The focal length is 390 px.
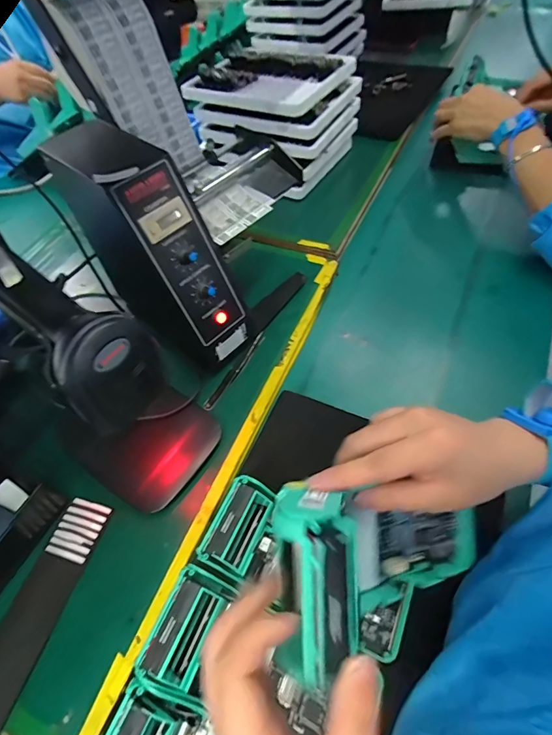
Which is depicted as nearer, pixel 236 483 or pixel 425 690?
pixel 425 690

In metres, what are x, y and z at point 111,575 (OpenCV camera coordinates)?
(-0.153, 0.193, 0.356)

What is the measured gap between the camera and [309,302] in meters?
0.534

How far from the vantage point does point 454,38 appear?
2.941 ft

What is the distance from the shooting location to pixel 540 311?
583mm

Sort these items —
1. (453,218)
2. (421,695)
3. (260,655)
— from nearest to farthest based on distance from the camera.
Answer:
(260,655) → (421,695) → (453,218)

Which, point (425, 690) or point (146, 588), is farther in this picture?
point (146, 588)

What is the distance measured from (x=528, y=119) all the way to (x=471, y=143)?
13.0 centimetres

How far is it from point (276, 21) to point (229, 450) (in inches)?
34.29

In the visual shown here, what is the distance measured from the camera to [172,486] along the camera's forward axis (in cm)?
38.6

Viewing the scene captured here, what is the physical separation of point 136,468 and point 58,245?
43.4 centimetres

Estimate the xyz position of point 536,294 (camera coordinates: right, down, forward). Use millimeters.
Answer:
(371, -105, 565)

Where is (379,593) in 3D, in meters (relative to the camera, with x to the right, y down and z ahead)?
(0.064, 0.141, 0.245)

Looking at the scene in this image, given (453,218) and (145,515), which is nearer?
(145,515)

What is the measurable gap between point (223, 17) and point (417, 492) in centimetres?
108.0

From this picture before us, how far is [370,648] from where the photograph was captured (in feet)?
1.010

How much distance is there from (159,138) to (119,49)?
0.077 m

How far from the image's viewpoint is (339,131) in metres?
0.643

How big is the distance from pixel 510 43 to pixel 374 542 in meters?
0.893

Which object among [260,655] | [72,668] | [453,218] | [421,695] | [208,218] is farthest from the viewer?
[453,218]

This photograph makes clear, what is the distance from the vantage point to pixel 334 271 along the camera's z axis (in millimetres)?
553

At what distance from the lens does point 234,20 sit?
0.859m

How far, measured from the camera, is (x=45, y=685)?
0.308 meters
